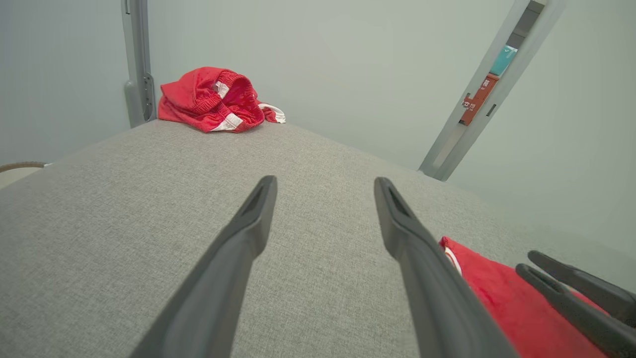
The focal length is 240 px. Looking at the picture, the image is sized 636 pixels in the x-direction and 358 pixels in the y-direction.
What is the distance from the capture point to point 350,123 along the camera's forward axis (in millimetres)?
747

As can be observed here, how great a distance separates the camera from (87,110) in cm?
60.0

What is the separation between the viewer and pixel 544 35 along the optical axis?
1.753 ft

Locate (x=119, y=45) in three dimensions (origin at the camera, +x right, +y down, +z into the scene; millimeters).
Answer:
(-532, -337, 626)

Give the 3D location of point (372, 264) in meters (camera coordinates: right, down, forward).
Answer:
(0.057, 0.097, 0.249)

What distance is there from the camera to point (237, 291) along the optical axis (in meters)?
0.067

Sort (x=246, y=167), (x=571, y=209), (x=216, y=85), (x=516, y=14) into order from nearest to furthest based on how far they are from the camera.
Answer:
(x=246, y=167)
(x=216, y=85)
(x=516, y=14)
(x=571, y=209)

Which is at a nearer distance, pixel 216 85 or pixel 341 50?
pixel 216 85

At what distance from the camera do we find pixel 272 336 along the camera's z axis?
18.1 cm

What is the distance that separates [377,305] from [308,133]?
1.115 ft

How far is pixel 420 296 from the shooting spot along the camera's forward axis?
6.3 cm

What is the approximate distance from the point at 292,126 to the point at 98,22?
552mm

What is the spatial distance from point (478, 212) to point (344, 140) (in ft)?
1.487

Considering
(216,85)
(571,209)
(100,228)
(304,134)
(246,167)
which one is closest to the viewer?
(100,228)

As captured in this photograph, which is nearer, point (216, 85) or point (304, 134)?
point (216, 85)

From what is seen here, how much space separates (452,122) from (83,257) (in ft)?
2.577

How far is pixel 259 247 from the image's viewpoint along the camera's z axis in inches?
3.25

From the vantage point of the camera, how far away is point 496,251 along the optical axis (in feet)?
1.036

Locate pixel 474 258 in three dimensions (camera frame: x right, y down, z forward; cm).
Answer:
(15.8, 8.8, 23.9)

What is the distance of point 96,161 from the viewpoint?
0.279m

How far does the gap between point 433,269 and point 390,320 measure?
18.1 centimetres

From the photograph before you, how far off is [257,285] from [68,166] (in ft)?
0.860

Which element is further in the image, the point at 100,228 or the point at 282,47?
the point at 282,47
